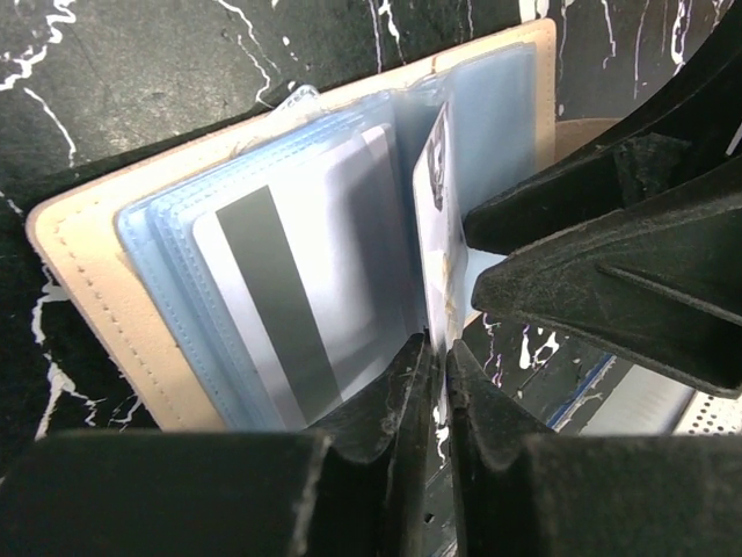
Please report the distance between the lens and the white card at pixel 434,176. Report lengths in millimeters.
Approximately 133 mm
I'm aiming for the beige card holder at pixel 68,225: left or right from here?
Left
Camera distance of the beige card holder (millimeters)?
Approximately 83 mm
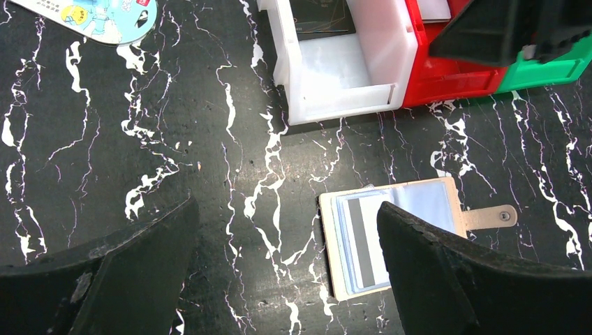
Please report the distance between the lens and the pale plastic VIP card at pixel 114,21. Report lengths in millimeters.
Approximately 300 mm
I'm aiming for the pale plastic VIP card at pixel 114,21: left or right from here?
Left
